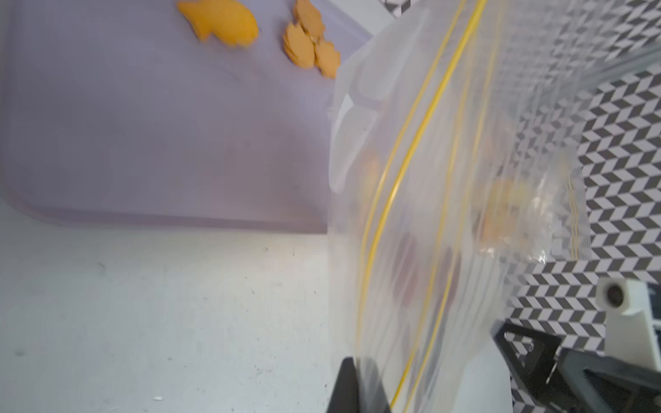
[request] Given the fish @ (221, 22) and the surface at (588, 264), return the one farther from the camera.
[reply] The farther one is the surface at (588, 264).
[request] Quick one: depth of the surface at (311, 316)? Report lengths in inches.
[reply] It's about 11.6 in away.
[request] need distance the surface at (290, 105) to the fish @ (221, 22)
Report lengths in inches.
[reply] 3.7 in
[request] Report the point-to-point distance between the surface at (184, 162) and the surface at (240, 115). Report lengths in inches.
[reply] My estimate is 2.7 in.
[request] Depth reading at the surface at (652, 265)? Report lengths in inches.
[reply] 22.9 in, roughly.
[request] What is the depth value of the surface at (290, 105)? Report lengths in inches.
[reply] I'd say 12.2 in.
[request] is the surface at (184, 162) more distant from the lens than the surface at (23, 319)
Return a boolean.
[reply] True
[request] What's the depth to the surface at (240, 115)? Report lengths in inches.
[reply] I'd estimate 10.5 in.
